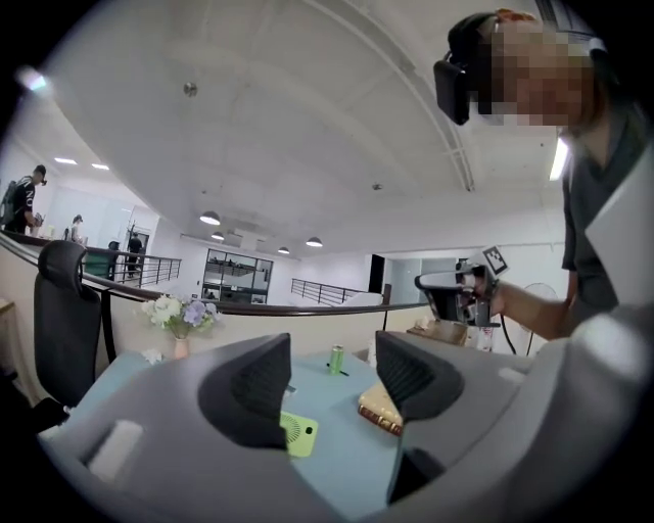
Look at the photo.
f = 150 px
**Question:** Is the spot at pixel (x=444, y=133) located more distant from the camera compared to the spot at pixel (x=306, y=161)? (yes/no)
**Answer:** No.

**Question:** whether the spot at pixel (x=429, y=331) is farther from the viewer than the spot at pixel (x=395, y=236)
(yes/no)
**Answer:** No.

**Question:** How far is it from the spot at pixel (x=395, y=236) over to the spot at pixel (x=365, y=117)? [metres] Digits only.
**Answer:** 2.74

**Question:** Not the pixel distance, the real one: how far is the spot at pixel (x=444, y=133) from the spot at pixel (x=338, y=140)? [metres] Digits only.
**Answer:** 1.69

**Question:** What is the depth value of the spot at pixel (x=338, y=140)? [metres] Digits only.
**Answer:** 2.29

